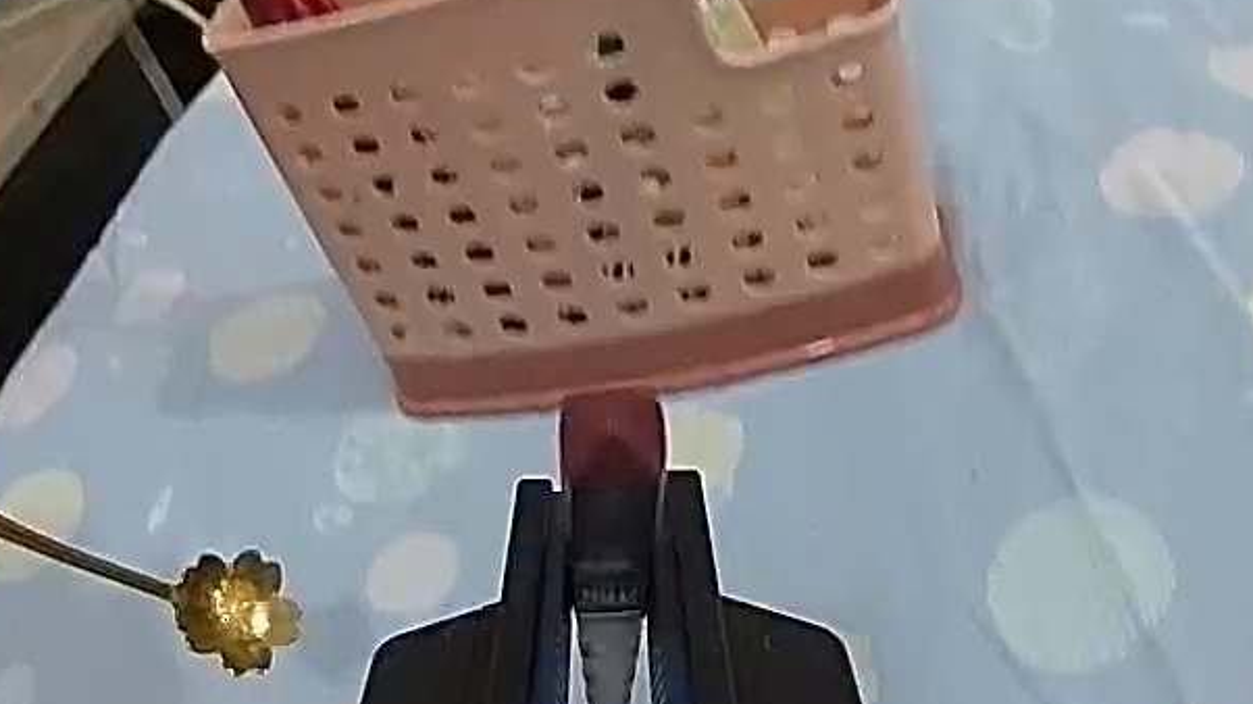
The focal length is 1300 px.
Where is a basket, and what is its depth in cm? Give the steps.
Pixel: (554, 198)
Endpoints: (302, 209), (904, 58)
Apparent size = √((904 - 302)² + (209 - 58)²) = 621 px
Actual size ≈ 17.8 cm
Depth = focal length · actual size / apparent size = 1300 · 17.8 / 621 = 37.3 cm
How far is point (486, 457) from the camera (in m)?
0.39
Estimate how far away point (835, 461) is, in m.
0.35
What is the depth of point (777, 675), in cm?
9.0
